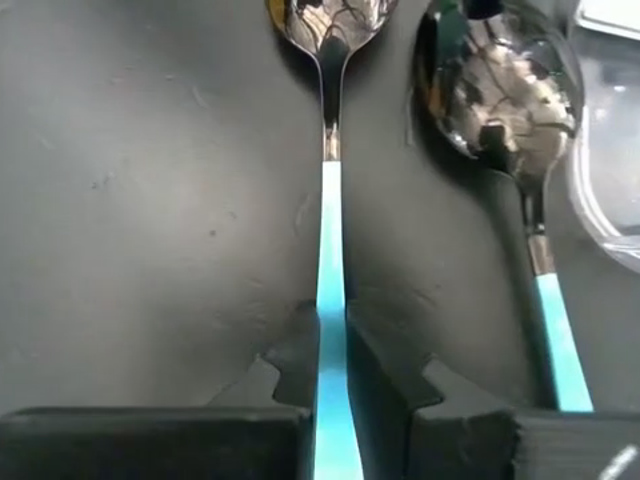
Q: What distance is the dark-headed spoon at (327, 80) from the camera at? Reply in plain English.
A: Looking through the camera, the dark-headed spoon at (327, 80) is about 10.0 centimetres away.
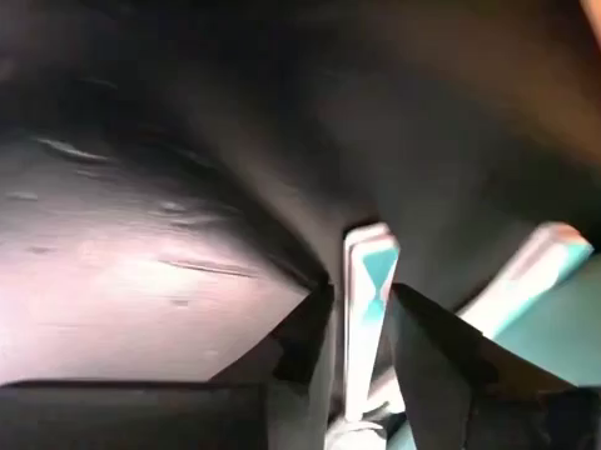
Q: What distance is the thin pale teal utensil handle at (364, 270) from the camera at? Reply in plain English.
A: Looking through the camera, the thin pale teal utensil handle at (364, 270) is about 10.0 centimetres away.
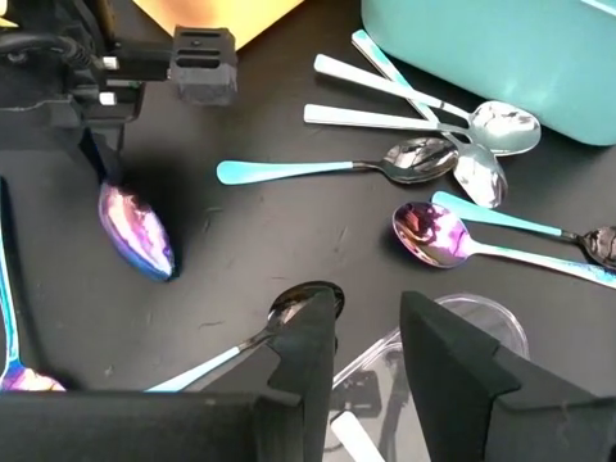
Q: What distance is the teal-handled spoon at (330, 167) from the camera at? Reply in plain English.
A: Looking through the camera, the teal-handled spoon at (330, 167) is about 29.9 centimetres away.
